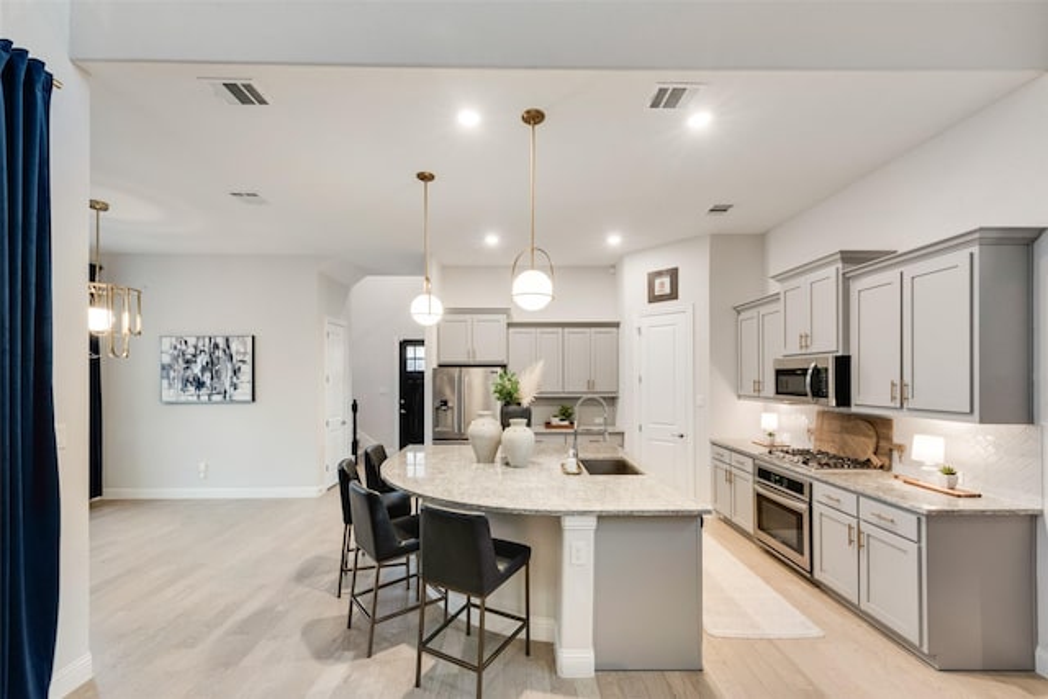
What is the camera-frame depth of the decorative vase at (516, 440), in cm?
337.7
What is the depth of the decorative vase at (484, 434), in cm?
352.9
